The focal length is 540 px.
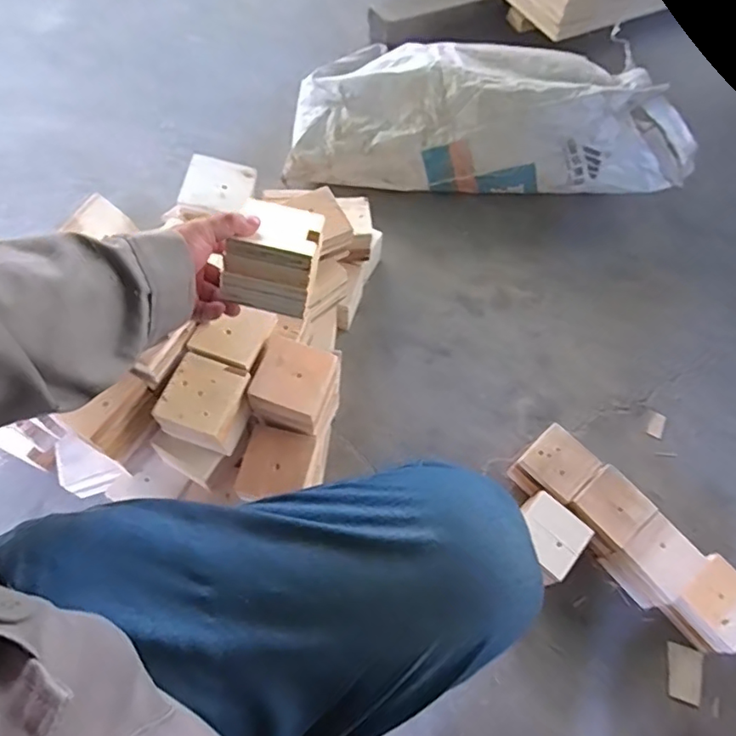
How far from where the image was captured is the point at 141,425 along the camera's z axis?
68.9 cm

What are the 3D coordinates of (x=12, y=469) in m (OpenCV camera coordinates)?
(-0.557, 0.159, 0.852)

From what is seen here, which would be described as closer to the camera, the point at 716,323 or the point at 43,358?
the point at 43,358

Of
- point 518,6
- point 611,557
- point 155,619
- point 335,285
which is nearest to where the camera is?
point 155,619

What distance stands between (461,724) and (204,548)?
53.9cm

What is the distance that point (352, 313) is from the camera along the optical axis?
1.01 m

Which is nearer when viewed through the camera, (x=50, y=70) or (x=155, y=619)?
(x=155, y=619)

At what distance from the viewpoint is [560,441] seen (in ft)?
2.79

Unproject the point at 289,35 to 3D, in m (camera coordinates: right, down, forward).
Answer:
(-0.222, -0.942, 1.541)

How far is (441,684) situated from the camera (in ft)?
1.18

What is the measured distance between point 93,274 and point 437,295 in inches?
28.62

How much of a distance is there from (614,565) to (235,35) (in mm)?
1576

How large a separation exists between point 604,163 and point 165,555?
1.14 meters

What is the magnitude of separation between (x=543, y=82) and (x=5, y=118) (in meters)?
1.15

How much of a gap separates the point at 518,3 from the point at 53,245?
58.08 inches

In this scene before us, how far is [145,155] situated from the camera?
118.5cm

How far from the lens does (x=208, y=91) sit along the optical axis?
4.384 feet

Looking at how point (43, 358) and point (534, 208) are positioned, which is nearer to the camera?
point (43, 358)

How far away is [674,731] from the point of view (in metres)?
0.73

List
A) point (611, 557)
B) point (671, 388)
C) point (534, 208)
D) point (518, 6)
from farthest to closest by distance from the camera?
1. point (518, 6)
2. point (534, 208)
3. point (671, 388)
4. point (611, 557)

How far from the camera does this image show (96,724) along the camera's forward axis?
0.710 ft

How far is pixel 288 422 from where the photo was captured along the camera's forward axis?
700 mm

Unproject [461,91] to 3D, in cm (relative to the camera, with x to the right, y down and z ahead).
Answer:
(19.1, -56.4, 110.9)
